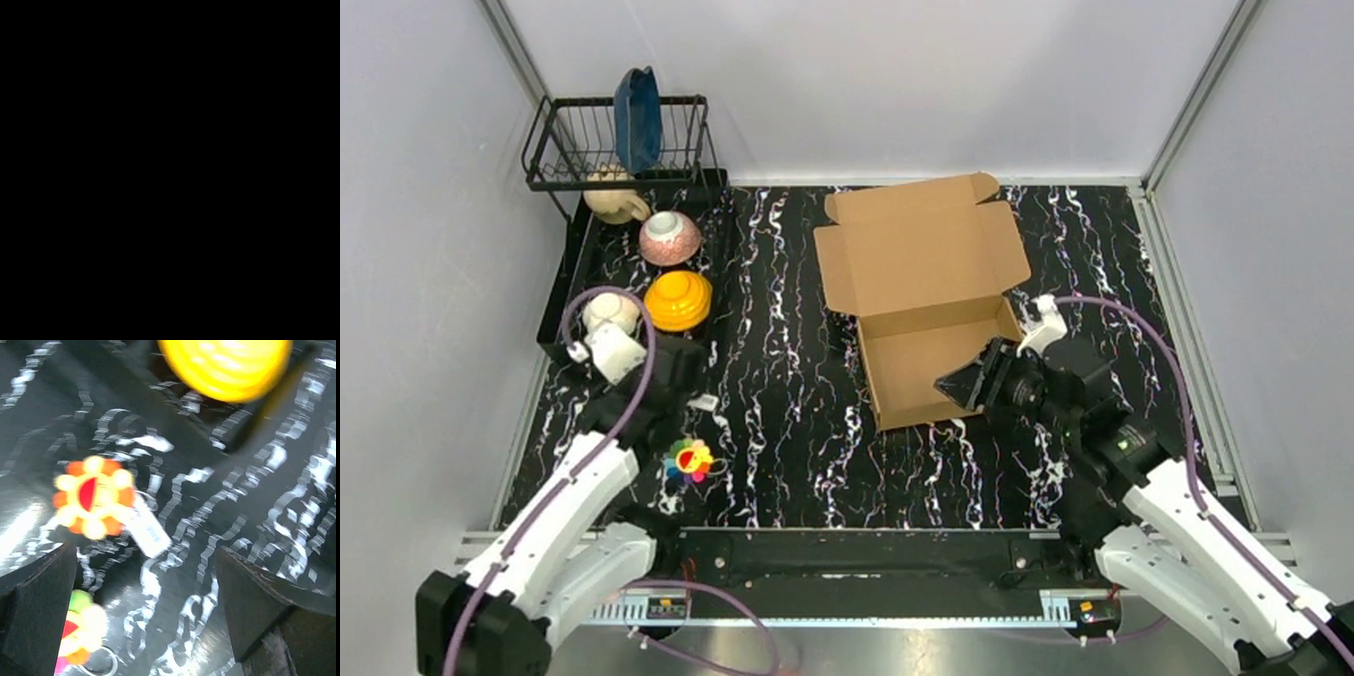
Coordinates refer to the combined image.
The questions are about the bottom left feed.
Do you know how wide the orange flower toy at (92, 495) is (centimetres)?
It's about 6 cm across.
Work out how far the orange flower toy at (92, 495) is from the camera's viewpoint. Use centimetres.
About 23 cm.
